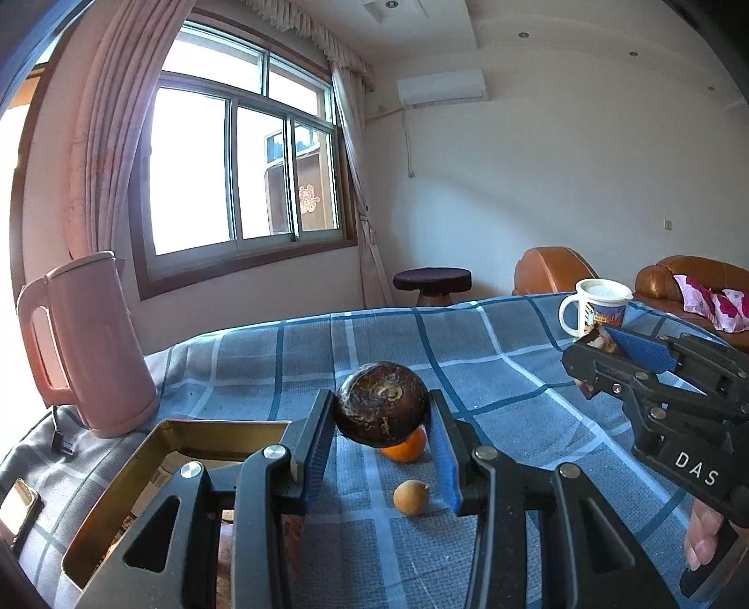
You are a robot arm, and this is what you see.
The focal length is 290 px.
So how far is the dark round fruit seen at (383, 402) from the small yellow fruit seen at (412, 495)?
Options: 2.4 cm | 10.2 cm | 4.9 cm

10.2 cm

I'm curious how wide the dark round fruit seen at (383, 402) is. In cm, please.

3.5 cm

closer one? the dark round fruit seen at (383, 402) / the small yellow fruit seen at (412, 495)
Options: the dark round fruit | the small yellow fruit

the dark round fruit

